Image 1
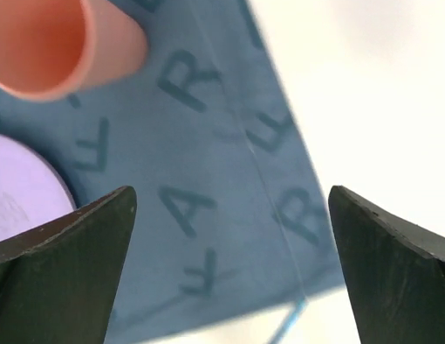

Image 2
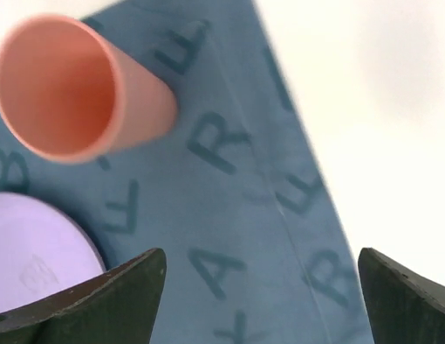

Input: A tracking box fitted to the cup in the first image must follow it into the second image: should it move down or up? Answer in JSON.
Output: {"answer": "down"}
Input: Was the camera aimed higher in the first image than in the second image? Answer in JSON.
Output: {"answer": "no"}
